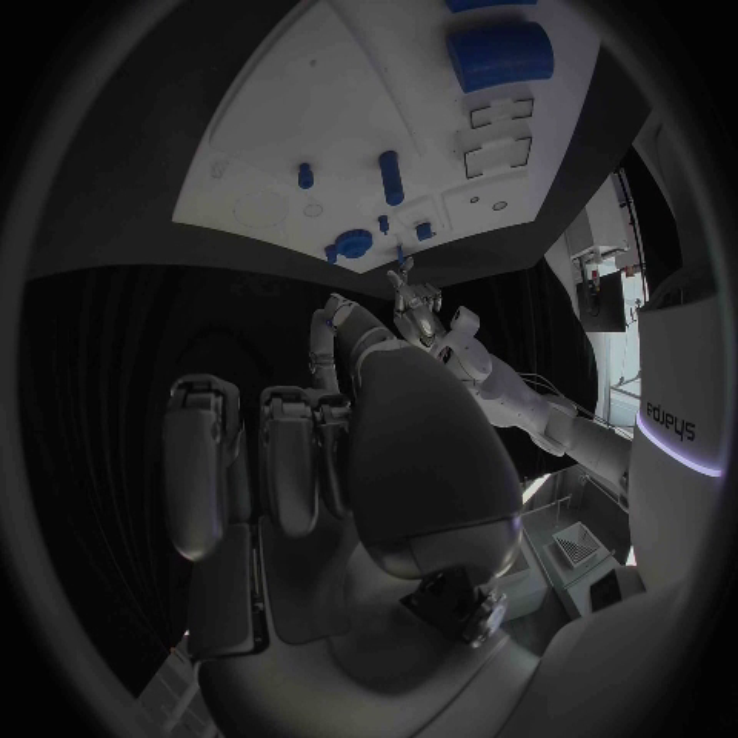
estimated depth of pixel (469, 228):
32cm
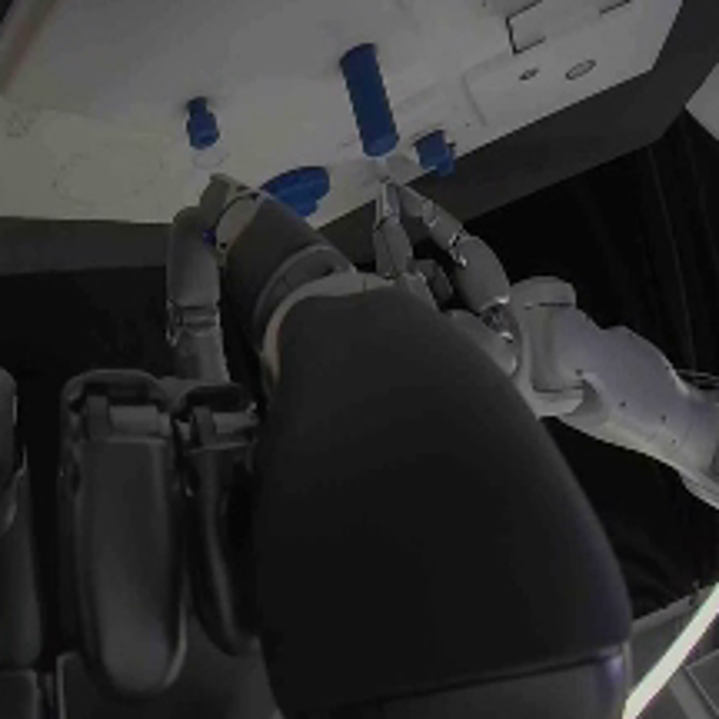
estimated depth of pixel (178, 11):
12cm
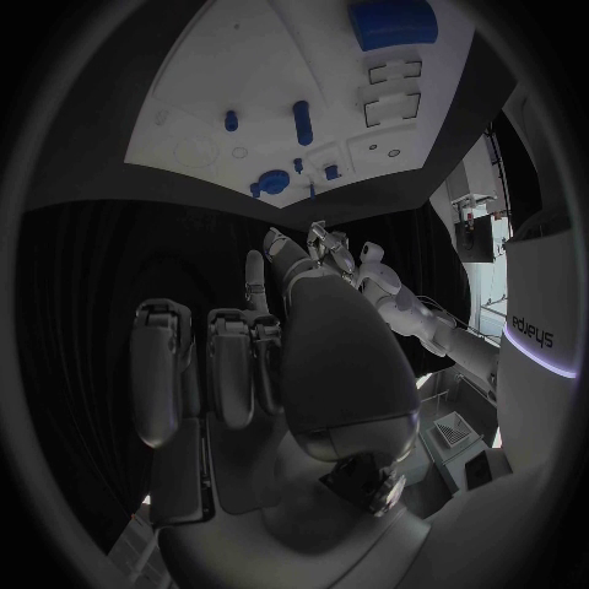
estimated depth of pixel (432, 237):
117cm
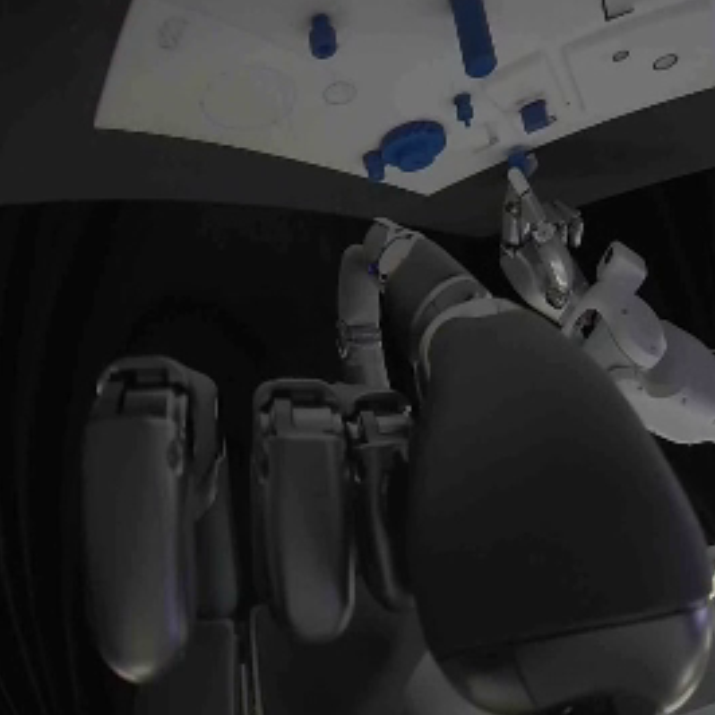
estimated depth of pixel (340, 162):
33cm
